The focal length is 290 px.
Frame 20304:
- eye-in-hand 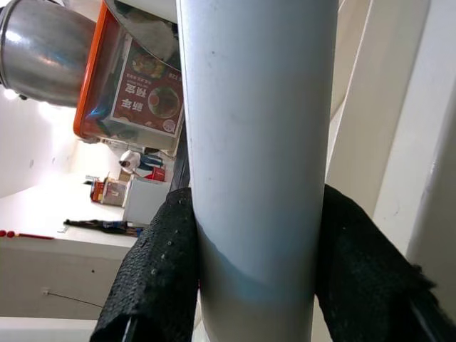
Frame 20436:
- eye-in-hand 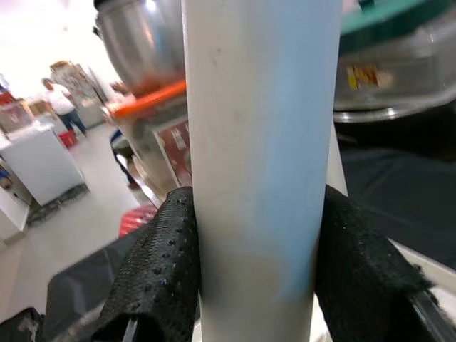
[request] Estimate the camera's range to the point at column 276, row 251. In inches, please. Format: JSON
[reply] {"result_in": 3}
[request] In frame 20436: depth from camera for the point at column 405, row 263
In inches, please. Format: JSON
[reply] {"result_in": 2}
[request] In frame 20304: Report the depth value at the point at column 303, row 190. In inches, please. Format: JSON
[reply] {"result_in": 3}
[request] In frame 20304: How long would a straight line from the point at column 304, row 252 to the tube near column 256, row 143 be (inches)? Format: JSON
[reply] {"result_in": 1}
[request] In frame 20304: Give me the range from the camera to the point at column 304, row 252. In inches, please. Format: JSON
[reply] {"result_in": 3}
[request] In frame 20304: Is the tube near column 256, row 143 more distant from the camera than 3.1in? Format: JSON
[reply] {"result": false}
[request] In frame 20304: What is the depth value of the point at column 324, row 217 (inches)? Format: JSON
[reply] {"result_in": 3}
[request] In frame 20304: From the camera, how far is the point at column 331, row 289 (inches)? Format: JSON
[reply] {"result_in": 3}
